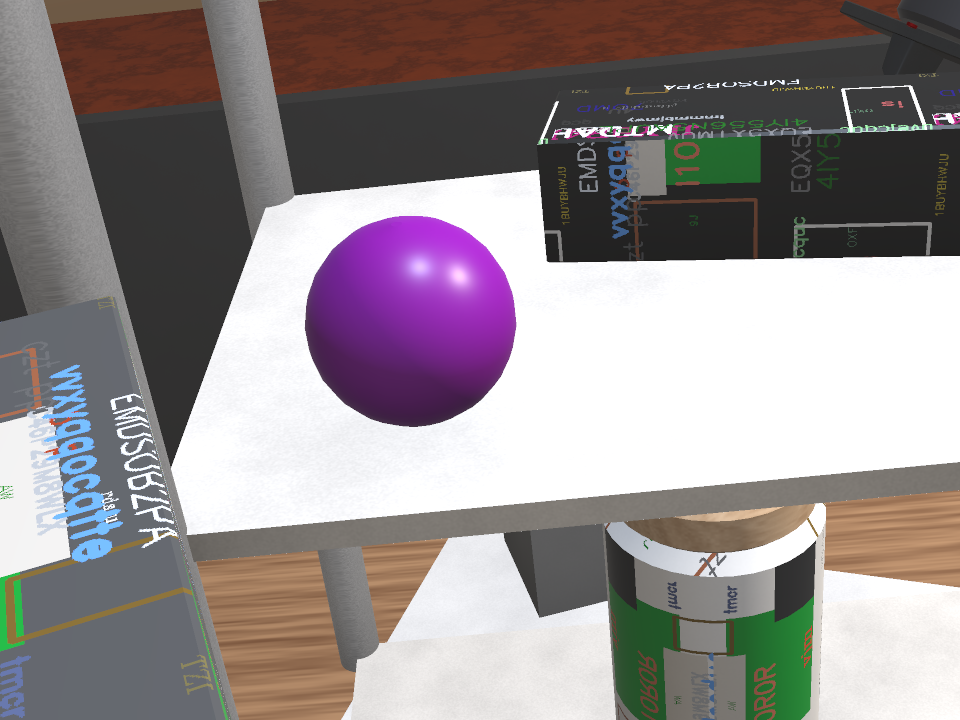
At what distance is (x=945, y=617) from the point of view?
1.620 ft

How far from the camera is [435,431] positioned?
0.913ft

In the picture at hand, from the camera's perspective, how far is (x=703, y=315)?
313mm

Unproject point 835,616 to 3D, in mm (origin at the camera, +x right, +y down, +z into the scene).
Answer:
(144, 104, 501)

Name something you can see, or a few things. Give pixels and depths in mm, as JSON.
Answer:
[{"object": "ball", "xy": [410, 321], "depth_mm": 252}]

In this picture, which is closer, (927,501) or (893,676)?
(893,676)

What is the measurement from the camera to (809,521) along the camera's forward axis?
374 mm

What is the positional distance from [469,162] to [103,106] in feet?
10.27

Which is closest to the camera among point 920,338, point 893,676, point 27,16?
point 27,16

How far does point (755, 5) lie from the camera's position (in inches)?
151.28

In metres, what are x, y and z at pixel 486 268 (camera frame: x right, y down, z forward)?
(0.001, -0.019, 0.263)

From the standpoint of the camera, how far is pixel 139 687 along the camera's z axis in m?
0.12

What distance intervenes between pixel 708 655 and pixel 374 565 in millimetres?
229

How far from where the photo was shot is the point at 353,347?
25.6 centimetres

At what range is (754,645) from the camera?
37.5 centimetres

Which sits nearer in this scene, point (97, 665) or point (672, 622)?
point (97, 665)

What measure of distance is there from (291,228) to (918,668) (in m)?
0.29

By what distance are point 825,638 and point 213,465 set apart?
304 mm
